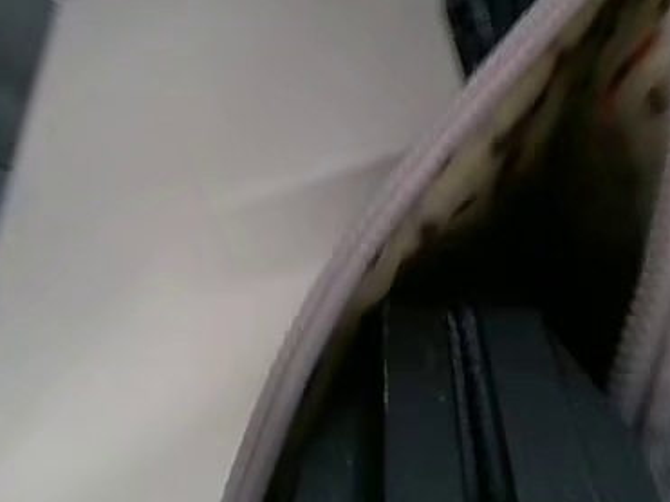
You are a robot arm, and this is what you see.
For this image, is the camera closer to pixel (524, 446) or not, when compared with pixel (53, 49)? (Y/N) Y
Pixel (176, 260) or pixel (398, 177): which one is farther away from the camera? pixel (176, 260)
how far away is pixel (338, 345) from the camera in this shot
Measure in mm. 74 millimetres
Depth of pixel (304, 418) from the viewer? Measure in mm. 71 millimetres
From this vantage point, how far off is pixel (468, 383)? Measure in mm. 70 millimetres
